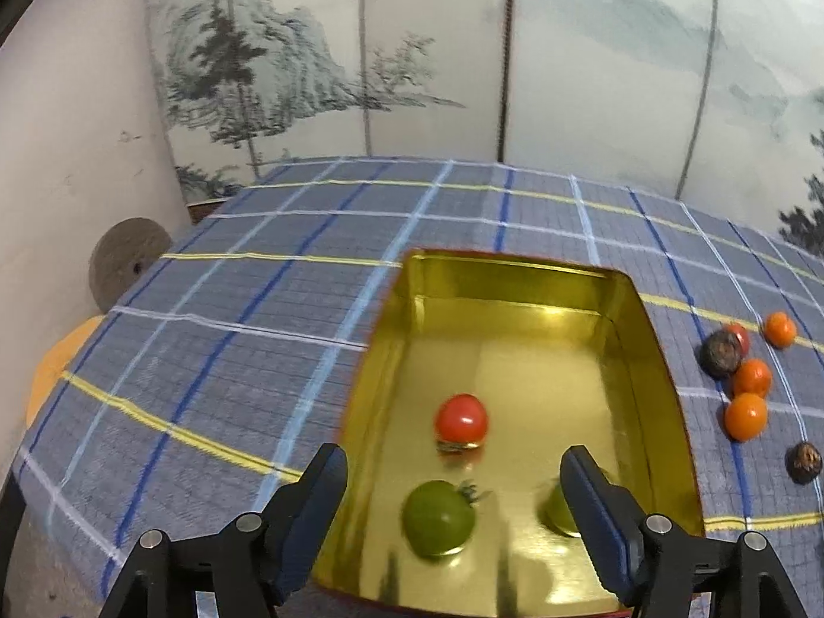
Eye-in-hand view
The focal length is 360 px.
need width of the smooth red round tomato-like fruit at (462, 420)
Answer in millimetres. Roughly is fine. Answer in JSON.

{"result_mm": 29}

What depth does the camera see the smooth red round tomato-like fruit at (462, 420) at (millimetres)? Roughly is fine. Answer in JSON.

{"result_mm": 194}

